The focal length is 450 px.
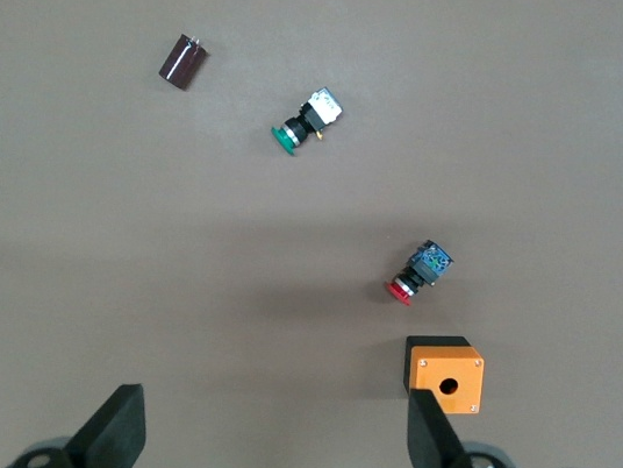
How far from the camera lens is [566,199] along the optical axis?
54.3 centimetres

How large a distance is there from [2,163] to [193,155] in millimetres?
229

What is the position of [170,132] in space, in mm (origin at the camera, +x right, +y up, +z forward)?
(-165, 119, 523)

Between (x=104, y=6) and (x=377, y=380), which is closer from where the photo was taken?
(x=104, y=6)

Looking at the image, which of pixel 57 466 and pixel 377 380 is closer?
pixel 57 466

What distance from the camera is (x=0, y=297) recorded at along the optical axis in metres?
0.563

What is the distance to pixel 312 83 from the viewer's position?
0.513 m

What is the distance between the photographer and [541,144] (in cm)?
53.0

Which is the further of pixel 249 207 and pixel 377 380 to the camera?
pixel 377 380

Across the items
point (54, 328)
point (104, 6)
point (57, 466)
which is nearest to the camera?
point (57, 466)

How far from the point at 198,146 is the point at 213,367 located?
282 millimetres

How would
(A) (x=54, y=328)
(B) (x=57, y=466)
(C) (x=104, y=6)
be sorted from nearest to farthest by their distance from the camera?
(B) (x=57, y=466), (C) (x=104, y=6), (A) (x=54, y=328)

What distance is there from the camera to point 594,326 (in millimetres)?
576

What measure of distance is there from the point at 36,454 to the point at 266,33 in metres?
0.481

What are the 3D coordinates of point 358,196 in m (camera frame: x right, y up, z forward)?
(0.056, 0.045, 0.540)

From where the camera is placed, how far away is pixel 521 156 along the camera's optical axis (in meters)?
0.532

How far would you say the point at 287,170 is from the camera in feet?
1.750

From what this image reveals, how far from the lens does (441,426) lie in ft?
0.402

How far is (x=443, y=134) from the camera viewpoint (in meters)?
0.526

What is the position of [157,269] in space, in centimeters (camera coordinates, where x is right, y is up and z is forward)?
(-19.1, -4.4, 55.7)

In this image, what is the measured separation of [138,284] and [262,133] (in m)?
0.243

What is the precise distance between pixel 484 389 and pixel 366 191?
30.8 centimetres

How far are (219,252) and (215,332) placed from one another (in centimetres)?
10.6
